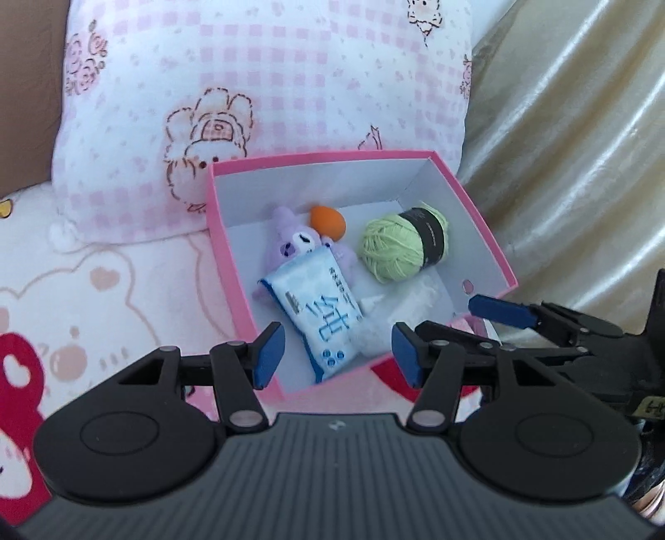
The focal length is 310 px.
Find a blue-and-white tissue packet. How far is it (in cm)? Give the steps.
Location: (320, 320)
Edges: (291, 259), (350, 361)
Apparent span = sqrt((350 - 291)**2 + (361 - 259)**2) = 118 px
Actual span ~ 11.5 cm
Depth = focal length * actual span / apparent span = 310 * 11.5 / 118 = 30.2 cm
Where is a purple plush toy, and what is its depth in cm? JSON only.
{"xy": [291, 241], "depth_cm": 31.9}
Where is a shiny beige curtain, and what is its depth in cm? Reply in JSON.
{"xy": [582, 146], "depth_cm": 43.3}
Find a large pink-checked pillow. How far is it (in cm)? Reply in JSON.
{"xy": [270, 83], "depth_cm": 29.3}
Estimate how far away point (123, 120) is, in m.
0.226
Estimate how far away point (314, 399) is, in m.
0.281
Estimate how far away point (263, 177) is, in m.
0.293
